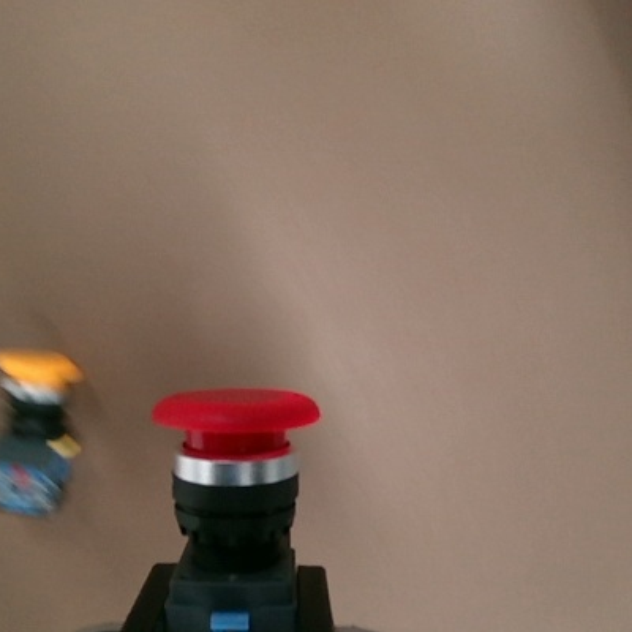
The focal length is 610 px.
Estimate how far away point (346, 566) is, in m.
0.347
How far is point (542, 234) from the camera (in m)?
0.333
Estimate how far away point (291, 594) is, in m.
0.132
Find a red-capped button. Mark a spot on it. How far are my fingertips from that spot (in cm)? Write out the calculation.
Where the fingertips would meet: pixel (241, 604), depth ≈ 16.4 cm
Red-capped button: pixel (226, 422), depth ≈ 13.5 cm
Ahead = object depth - fingertip depth = 13.5 - 16.4 = -2.9 cm
Right of the fingertips ≈ -0.1 cm
Down from the fingertips ≈ -5.1 cm
Straight-line distance = √(ahead² + right² + down²) = √((-2.9)² + (-0.1)² + (-5.1)²) = 5.9 cm
